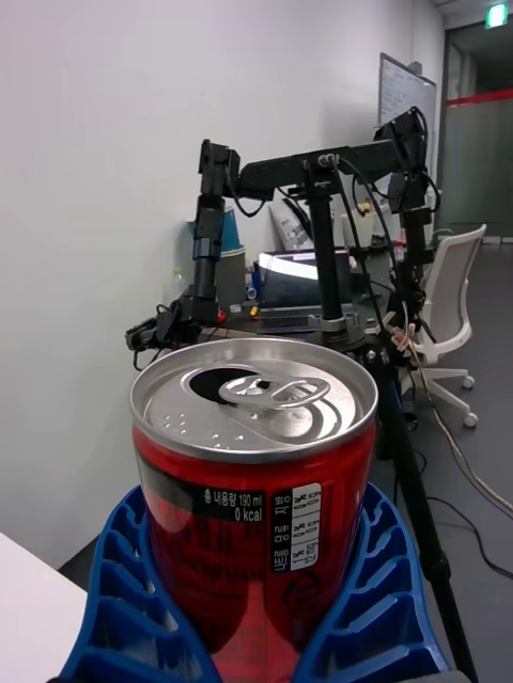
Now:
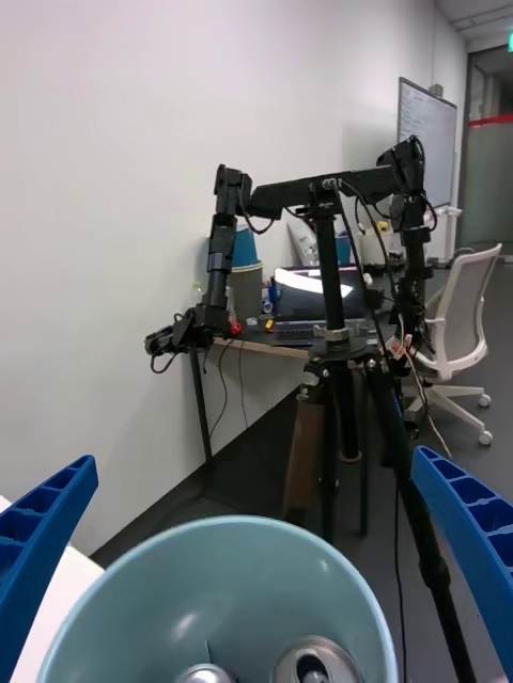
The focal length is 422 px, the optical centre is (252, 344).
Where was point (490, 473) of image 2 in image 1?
[476, 454]
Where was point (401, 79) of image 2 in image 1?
[382, 55]
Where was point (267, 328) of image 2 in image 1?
[252, 315]
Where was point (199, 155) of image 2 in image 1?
[176, 134]
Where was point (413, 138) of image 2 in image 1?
[414, 109]
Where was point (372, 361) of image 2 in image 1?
[372, 352]
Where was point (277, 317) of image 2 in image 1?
[261, 304]
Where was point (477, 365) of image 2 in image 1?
[461, 347]
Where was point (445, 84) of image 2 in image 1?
[423, 62]
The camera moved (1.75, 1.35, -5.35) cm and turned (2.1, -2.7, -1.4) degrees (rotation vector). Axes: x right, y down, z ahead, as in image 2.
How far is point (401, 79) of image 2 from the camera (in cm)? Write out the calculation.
Same point in image 1: (382, 55)
Lens distortion: too large to triangulate
Depth ≈ 268.1 cm
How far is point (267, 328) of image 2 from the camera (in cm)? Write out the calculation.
Same point in image 1: (252, 315)
Lens distortion: small
Without the rotation = (252, 315) rotated by (-2.1, 2.7, 1.4) degrees = (272, 331)
Parallax in x = 272 − 267 = 5 px, too small to triangulate
Depth ≈ 169.3 cm
